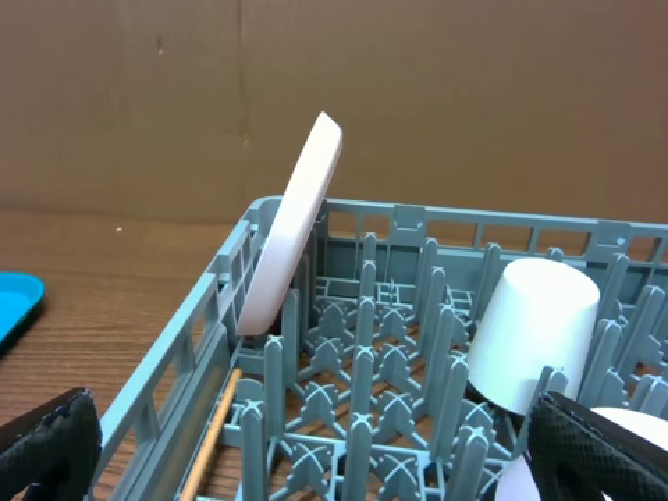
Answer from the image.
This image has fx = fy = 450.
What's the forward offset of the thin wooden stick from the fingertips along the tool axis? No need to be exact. About 11 centimetres.
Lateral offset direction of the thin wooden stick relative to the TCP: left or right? From what I can see, left.
